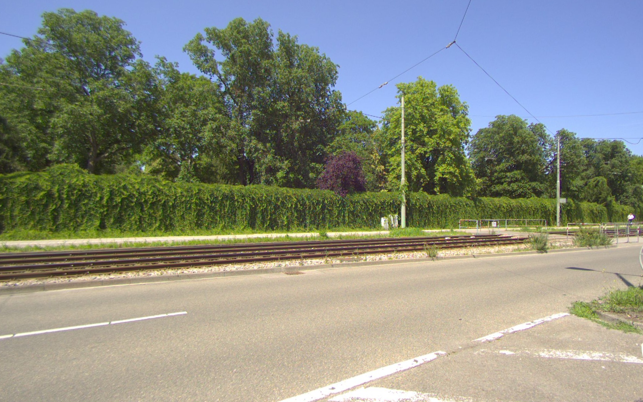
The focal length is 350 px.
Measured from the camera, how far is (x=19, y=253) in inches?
443

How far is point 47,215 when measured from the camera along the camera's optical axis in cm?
1639

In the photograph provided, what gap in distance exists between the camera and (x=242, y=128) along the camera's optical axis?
26889 millimetres

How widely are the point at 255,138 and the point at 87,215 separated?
12.7m

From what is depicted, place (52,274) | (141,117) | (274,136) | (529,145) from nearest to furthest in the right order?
(52,274) < (141,117) < (274,136) < (529,145)

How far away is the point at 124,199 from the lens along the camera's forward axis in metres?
18.0

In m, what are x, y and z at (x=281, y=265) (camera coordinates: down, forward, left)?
(1.64, 9.11, 1.06)

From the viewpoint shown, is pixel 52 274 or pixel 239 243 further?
pixel 239 243

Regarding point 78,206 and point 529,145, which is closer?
point 78,206

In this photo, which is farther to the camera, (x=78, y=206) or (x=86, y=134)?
(x=86, y=134)

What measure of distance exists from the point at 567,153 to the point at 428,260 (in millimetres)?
41312

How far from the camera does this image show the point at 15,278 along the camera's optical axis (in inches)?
297

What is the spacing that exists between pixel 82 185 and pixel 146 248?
6.93 m

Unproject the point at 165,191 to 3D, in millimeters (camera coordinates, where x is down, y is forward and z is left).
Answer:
(-524, 19088, 8585)

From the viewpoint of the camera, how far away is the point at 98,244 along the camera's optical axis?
43.8ft

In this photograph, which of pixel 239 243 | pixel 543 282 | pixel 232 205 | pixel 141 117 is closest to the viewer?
pixel 543 282

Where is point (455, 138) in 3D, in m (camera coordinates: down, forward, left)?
(-5.90, 33.97, -13.12)

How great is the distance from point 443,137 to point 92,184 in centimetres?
2746

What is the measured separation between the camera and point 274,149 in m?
31.6

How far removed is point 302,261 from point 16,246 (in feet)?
33.9

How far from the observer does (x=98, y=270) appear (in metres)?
8.51

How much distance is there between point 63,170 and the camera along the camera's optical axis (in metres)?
16.9

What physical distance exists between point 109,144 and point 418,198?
86.2ft
